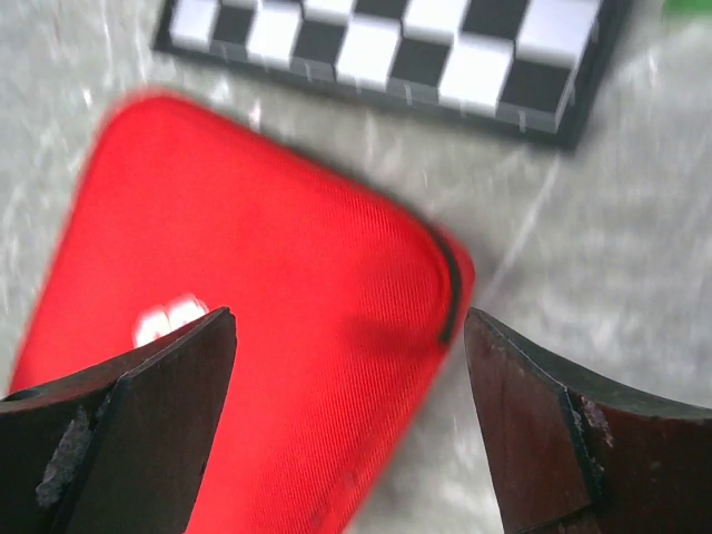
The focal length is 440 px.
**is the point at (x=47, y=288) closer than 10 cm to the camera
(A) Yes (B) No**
(B)

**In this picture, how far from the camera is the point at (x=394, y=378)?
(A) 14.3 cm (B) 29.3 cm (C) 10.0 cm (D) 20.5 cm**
(D)

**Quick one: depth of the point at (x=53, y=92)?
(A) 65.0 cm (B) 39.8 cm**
(B)

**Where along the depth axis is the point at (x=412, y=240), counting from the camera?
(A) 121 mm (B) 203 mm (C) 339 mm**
(B)

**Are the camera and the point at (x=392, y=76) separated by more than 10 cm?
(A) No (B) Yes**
(B)

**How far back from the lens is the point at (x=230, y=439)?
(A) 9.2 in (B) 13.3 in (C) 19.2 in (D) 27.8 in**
(A)

